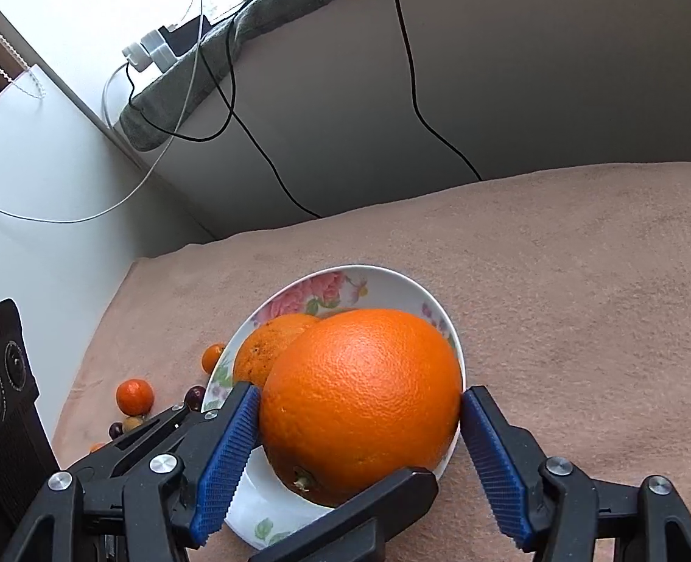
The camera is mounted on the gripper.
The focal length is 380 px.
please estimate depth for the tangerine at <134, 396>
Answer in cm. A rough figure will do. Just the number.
31
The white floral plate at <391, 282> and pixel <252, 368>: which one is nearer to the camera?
pixel <252, 368>
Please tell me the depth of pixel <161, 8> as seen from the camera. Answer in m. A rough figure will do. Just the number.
0.56
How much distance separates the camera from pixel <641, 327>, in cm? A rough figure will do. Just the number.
15
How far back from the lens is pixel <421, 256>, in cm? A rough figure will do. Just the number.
25
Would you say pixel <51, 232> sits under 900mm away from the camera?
yes
